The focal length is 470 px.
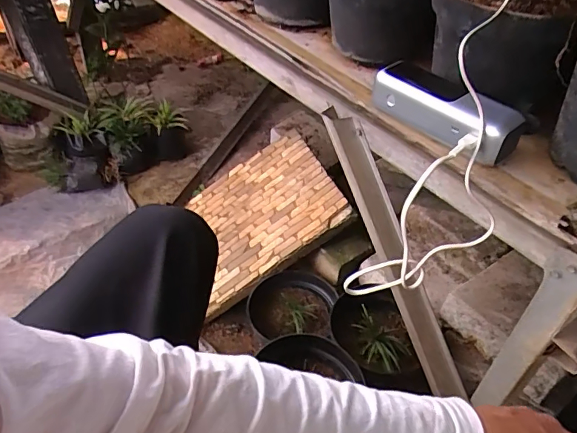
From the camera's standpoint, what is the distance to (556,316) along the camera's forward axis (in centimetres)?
47.8

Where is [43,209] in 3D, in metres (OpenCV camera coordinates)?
(-0.600, -0.017, 1.143)

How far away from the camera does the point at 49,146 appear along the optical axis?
4.051ft

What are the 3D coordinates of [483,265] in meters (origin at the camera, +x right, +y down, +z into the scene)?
(0.356, 0.089, 0.853)

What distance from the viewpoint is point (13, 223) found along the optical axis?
1.119 meters

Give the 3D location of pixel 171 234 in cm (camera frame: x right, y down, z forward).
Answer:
(-12.1, 1.9, 48.3)

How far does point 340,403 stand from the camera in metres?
0.328

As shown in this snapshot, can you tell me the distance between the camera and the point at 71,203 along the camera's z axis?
3.865ft

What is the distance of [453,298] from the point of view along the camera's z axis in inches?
31.35

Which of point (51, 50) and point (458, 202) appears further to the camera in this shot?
point (51, 50)

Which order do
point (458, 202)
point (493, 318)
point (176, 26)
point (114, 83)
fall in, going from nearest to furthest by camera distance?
point (458, 202) → point (493, 318) → point (114, 83) → point (176, 26)

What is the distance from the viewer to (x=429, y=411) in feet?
1.132

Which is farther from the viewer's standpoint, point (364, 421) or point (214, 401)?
point (364, 421)

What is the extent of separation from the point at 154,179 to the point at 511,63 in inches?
38.62

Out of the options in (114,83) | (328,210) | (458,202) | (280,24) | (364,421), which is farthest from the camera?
(114,83)

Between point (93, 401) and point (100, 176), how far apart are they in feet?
3.258

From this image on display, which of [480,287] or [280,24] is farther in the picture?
[480,287]

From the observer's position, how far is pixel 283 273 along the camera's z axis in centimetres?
95.4

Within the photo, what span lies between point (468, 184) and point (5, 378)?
412 millimetres

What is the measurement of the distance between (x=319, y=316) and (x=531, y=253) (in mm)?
496

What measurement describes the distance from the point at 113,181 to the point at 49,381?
1.024 m

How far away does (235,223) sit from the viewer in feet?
3.384

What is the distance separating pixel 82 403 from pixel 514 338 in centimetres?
46.9
